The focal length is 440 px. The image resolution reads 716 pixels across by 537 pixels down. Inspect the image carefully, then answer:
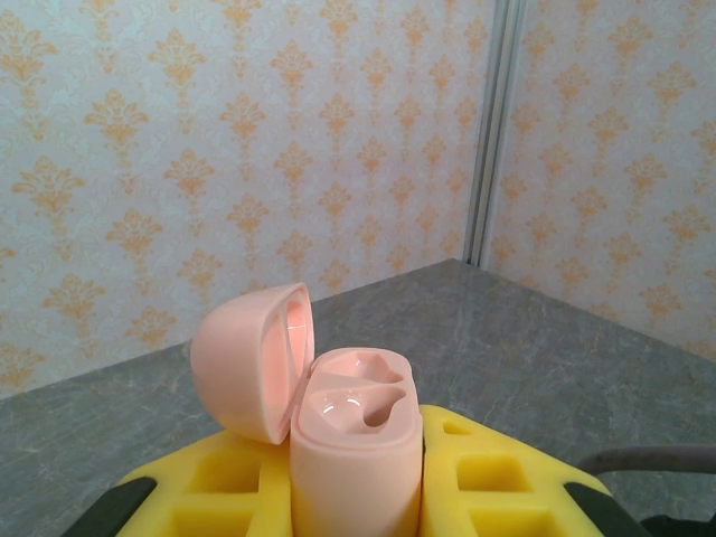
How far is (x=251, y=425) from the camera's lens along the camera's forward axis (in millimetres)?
62

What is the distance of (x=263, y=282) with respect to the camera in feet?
2.090

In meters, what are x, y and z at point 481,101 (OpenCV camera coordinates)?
(0.237, -0.310, 0.806)

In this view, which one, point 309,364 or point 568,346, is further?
point 568,346

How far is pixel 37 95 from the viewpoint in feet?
1.348

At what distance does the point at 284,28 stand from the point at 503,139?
46.5 centimetres

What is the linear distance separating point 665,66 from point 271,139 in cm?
55.5

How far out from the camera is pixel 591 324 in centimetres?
66.5

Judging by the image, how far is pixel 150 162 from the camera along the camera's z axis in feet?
1.611

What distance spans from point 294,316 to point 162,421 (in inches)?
16.85

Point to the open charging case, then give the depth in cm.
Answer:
(356, 443), 5.8 cm

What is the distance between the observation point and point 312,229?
0.662 meters

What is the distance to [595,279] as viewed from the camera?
2.454 ft

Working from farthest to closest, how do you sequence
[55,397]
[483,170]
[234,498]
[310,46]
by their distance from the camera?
[483,170], [310,46], [55,397], [234,498]

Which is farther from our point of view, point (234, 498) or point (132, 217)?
point (132, 217)

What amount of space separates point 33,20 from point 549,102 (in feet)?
2.350

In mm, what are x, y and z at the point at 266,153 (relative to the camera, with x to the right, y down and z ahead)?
(-112, -152, 576)

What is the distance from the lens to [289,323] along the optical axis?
90 millimetres
